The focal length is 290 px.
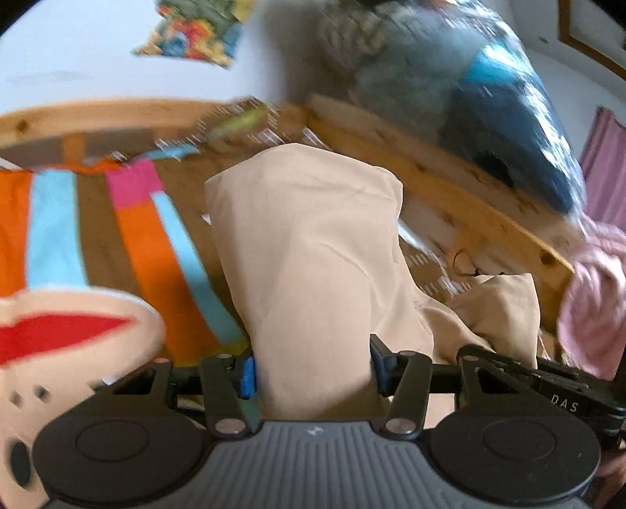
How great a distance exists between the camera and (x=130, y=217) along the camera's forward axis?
0.361 meters

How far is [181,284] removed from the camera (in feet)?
1.106

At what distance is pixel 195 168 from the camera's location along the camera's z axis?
0.477 metres

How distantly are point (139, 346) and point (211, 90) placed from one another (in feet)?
1.882

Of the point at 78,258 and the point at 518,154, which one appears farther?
the point at 518,154

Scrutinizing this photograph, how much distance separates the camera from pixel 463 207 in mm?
511

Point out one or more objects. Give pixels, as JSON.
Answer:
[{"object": "beige garment", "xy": [313, 251]}]

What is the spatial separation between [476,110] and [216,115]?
0.493m

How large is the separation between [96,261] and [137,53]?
0.421m

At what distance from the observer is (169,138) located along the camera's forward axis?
1.584ft

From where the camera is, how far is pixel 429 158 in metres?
0.540

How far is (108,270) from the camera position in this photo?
0.298 meters

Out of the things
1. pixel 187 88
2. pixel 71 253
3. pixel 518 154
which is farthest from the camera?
pixel 187 88

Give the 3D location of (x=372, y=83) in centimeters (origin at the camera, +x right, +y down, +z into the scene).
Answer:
(11.5, -38.6, 50.1)

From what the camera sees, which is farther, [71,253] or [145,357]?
[71,253]

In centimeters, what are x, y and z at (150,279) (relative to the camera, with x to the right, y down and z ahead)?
(-20.4, 0.7, 32.1)

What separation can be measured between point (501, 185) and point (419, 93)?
0.234 metres

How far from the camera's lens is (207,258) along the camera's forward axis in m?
0.379
